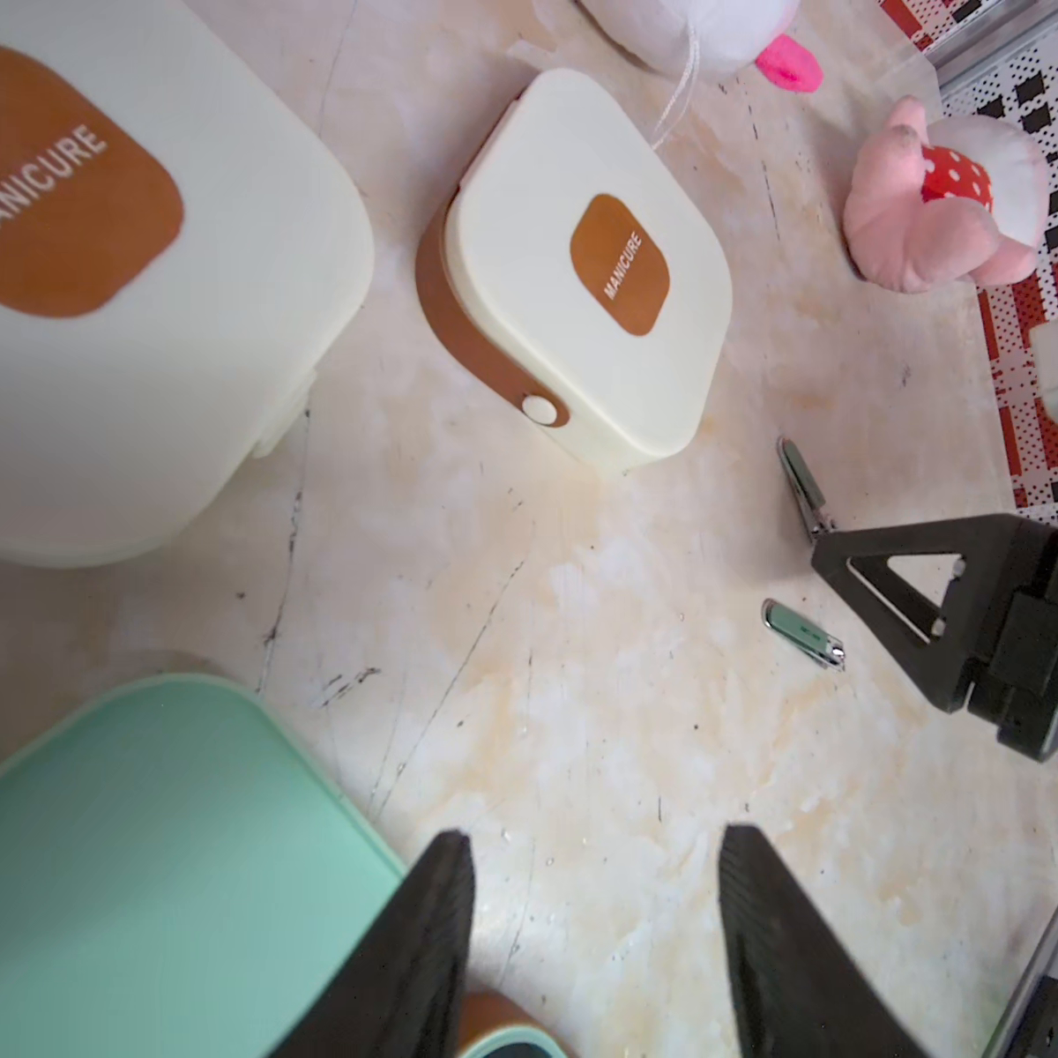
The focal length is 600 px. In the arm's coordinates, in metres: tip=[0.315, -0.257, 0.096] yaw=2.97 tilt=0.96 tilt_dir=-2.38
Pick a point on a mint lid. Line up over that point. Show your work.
Mint lid: pixel (60, 861)
Going straight down, the gripper lands at: (391, 793)
Offset right in the picture ≈ -0.065 m
Offset up in the picture ≈ -0.004 m
Picture right, in the arm's axes = (cos(yaw), sin(yaw)) = (cos(2.97), sin(2.97)) = (-0.985, 0.171)
Picture up, in the arm's axes = (-sin(yaw), cos(yaw)) = (-0.171, -0.985)
Move = offset right × picture right + offset up × picture up = -0.065 × (-0.985, 0.171) + (-0.004) × (-0.171, -0.985) = (0.065, -0.007) m
Target = tip + move = (0.315, -0.257) + (0.065, -0.007) = (0.380, -0.264) m
Distance to move = √(0.065² + (-0.007)²) = 0.065 m
Already lined up (within 0.02 m)? 0.065 ≥ 0.02, so no
